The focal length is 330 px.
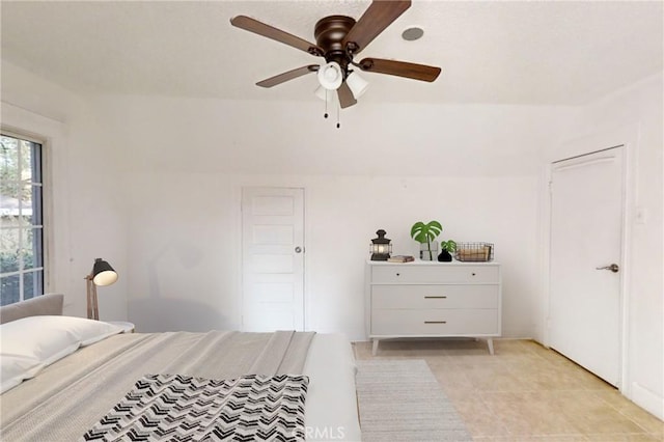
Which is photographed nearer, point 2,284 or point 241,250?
point 2,284

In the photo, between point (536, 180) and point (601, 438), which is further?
point (536, 180)

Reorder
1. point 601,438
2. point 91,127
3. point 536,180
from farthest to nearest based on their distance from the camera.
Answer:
point 536,180, point 91,127, point 601,438

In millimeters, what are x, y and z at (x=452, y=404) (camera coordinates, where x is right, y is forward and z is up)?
(880, 2398, -1333)

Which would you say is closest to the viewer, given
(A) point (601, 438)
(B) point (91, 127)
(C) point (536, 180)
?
(A) point (601, 438)

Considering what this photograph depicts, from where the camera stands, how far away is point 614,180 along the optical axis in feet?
8.59

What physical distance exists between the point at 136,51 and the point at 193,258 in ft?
7.17

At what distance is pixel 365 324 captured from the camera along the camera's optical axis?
3.58 metres

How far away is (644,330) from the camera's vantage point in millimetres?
2371

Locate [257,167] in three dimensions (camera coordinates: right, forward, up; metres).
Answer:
(-0.79, 3.53, 0.57)

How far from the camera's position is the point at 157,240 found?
3.61 m

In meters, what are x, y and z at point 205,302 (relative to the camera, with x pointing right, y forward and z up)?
(-1.40, 3.65, -0.90)

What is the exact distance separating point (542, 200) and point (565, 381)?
176 cm

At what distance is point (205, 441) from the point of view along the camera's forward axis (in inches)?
41.7

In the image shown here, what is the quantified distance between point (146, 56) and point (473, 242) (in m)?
3.45

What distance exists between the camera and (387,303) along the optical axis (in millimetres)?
3215

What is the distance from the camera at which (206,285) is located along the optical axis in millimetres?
3650

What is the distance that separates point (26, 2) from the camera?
5.31 feet

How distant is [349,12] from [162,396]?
191cm

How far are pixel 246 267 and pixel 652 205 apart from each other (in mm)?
3540

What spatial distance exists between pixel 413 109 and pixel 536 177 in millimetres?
1715

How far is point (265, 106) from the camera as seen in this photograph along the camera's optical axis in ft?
9.71

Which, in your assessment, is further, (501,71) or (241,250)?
(241,250)
